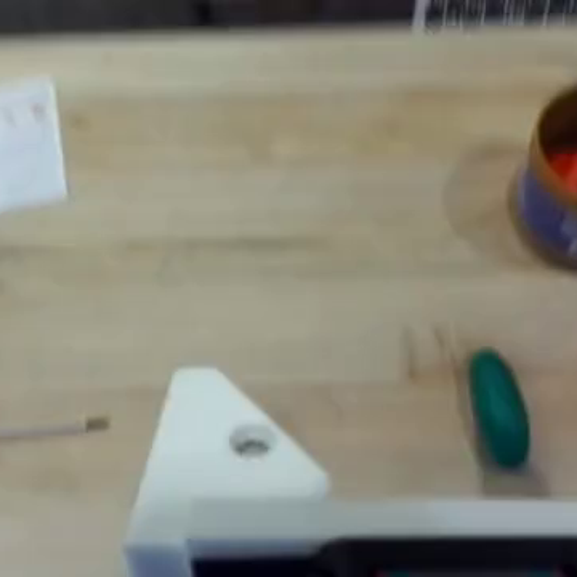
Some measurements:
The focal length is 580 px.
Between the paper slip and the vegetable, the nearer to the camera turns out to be the vegetable.
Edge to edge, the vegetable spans 3.6 cm.
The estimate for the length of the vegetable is 8.5 cm.
